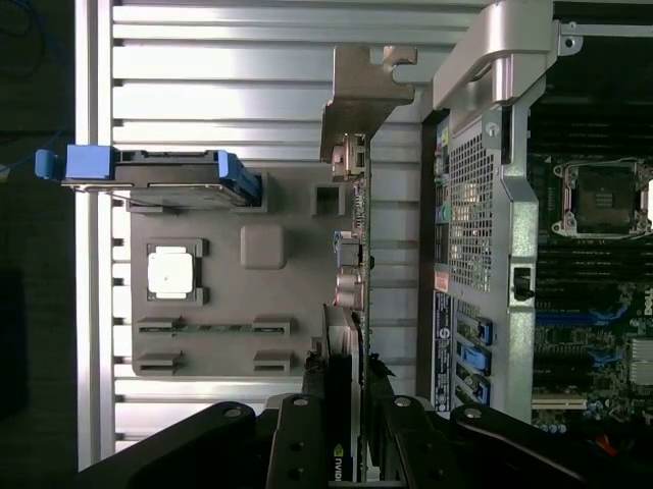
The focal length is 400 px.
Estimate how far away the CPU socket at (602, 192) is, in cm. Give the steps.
Real span ≈ 7.6 cm
Edges: (602, 161), (602, 238)
Span in the image = 238 - 161 = 77 px
Depth = focal length × real span / span in the image = 400 × 7.6 / 77 = 39.5 cm
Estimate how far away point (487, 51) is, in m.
0.243
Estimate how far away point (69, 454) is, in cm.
130.4
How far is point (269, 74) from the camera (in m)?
0.399
